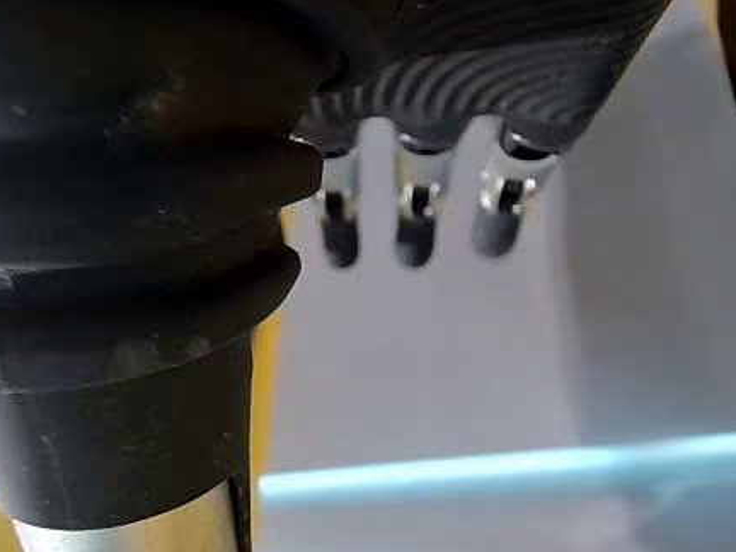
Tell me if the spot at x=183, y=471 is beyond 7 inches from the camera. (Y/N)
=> N
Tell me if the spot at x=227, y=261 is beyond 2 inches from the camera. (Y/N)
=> Y
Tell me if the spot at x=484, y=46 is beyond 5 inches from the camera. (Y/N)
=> N
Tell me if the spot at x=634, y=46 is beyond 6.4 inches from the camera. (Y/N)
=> N
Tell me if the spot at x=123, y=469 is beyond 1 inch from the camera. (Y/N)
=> Y
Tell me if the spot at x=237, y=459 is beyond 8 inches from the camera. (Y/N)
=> N
